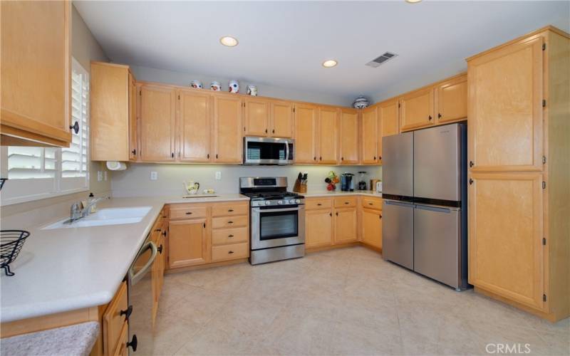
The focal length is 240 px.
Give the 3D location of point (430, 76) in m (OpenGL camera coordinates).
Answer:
(2.02, 1.41, -3.37)

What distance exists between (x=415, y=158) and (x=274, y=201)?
182 centimetres

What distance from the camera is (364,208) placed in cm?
384

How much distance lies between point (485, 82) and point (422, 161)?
0.92 metres

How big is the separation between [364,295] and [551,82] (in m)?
2.38

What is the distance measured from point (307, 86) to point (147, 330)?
367 centimetres

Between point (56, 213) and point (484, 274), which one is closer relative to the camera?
point (56, 213)

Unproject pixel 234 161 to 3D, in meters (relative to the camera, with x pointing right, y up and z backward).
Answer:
(-0.70, 0.23, -3.38)

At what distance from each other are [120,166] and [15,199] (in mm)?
1353

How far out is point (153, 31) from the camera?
241 cm

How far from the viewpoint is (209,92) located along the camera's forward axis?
3.25m

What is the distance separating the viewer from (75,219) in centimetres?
173

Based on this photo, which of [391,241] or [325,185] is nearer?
[391,241]

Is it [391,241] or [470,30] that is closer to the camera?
[470,30]

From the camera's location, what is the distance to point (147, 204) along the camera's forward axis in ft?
8.15

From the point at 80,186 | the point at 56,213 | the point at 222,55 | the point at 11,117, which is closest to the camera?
the point at 11,117

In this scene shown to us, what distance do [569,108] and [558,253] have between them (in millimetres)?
1195

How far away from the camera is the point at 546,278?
6.35ft

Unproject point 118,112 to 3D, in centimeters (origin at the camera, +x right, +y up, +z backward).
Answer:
(-171, 68, -249)

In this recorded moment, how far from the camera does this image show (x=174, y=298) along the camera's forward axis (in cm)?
233

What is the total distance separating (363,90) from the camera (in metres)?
4.17

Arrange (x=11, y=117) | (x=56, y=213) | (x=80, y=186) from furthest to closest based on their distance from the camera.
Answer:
(x=80, y=186)
(x=56, y=213)
(x=11, y=117)

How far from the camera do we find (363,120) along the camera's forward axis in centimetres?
414
